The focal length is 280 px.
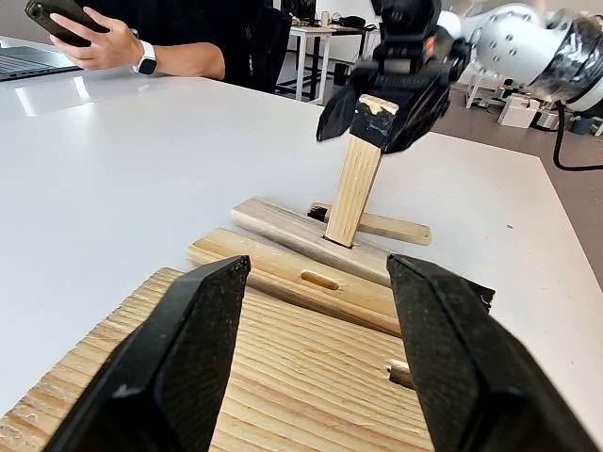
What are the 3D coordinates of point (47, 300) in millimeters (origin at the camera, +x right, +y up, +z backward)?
(-194, -42, -211)

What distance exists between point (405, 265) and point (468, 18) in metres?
0.285

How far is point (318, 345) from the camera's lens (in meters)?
0.178

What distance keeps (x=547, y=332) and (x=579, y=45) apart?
24.0 cm

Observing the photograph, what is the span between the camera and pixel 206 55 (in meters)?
0.739

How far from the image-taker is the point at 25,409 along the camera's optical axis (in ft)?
0.433

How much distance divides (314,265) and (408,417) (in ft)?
0.395

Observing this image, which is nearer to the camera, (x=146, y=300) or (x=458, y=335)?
(x=458, y=335)

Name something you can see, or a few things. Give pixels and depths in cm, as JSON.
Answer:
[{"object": "short crossbar", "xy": [356, 184], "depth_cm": 23.0}]

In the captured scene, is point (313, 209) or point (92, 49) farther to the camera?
point (92, 49)

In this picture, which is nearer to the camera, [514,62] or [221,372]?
[221,372]

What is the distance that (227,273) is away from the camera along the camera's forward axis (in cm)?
8.3

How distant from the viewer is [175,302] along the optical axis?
0.214ft

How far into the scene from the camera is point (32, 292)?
0.706 feet

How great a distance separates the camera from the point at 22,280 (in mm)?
223

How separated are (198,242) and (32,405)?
13.3 cm

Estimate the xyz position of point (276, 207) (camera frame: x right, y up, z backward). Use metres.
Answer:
(-0.034, 0.038, -0.294)

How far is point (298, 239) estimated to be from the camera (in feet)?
0.858
